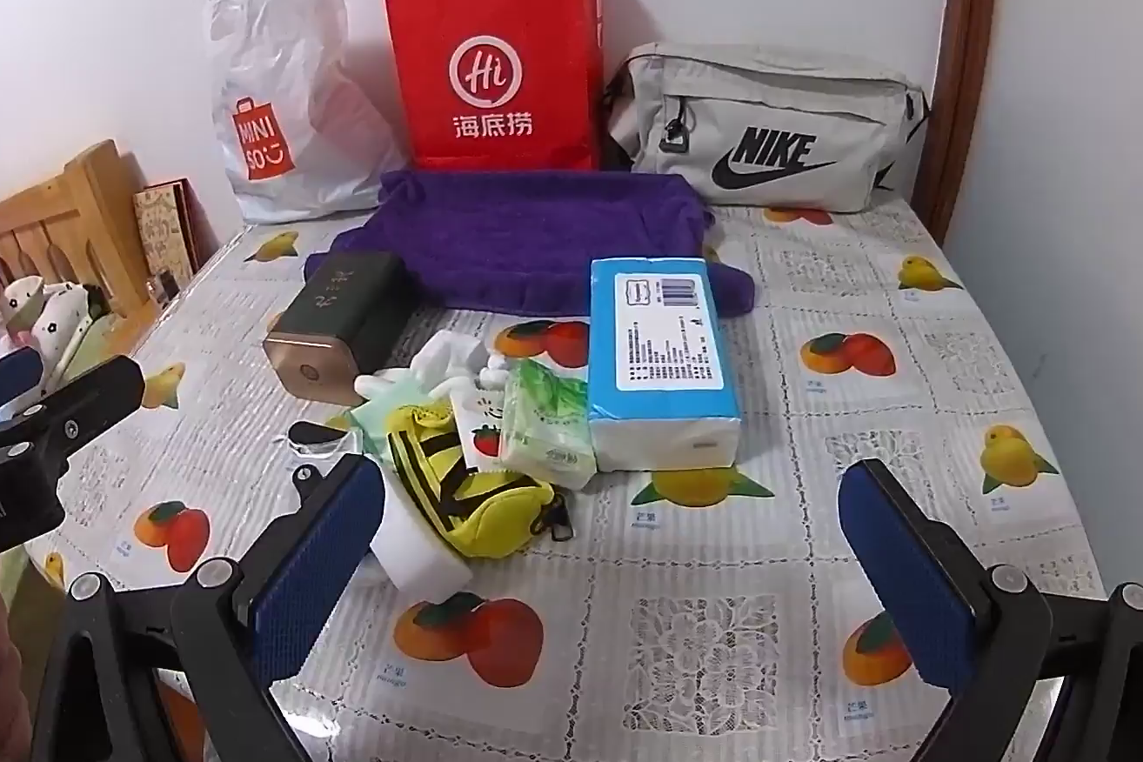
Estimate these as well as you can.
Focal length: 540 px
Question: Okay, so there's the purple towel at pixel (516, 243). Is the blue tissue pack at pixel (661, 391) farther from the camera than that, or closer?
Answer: closer

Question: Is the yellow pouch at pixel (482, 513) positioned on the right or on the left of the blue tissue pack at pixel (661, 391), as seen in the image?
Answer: left

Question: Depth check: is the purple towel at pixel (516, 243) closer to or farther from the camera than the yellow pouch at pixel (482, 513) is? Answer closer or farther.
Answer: farther

